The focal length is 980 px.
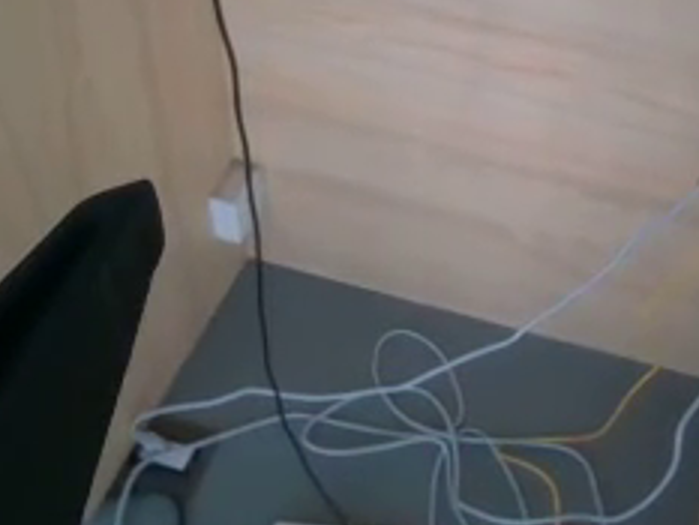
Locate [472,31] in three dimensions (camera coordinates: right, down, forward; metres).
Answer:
(0.139, -0.252, 1.073)

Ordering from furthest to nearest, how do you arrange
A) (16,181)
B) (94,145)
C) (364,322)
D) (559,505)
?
(364,322), (559,505), (94,145), (16,181)

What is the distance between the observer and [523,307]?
137.6cm

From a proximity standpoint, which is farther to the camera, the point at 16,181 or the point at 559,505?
the point at 559,505

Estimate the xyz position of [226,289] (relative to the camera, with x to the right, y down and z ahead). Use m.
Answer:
(-0.172, 0.042, 1.484)

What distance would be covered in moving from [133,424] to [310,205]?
0.374m

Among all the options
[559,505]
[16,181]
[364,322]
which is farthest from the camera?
[364,322]

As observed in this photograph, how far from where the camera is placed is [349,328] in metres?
1.448

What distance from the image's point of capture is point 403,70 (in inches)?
44.97

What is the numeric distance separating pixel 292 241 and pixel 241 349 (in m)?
0.172

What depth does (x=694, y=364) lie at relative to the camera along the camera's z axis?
1.338m

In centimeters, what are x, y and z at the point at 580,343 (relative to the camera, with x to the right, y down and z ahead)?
(33.8, 11.9, 139.4)

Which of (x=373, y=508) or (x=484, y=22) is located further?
(x=373, y=508)

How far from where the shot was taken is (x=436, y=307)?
1.452 m

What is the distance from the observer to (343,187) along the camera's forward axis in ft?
4.313

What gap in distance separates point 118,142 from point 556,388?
0.668 metres

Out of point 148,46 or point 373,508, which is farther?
point 373,508

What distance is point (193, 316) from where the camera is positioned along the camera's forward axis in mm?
1415

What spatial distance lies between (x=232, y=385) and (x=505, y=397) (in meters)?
0.383

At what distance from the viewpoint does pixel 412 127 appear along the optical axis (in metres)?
1.200

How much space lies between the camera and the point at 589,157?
1141 millimetres

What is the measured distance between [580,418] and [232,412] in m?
0.479

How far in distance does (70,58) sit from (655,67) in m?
0.588
